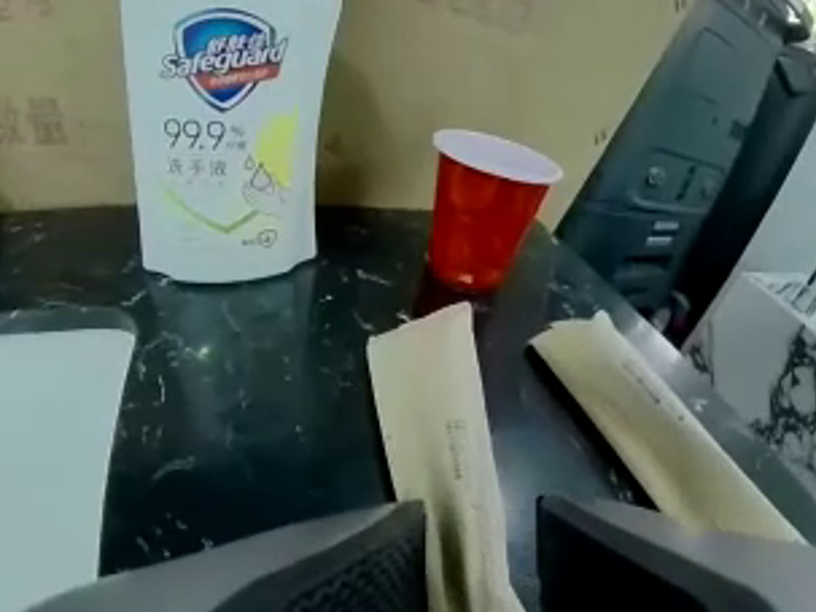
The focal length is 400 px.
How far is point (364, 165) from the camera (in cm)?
26.7
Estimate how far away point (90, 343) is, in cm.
14.3
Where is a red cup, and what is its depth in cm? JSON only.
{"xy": [486, 203], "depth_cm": 21.2}
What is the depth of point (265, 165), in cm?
17.2
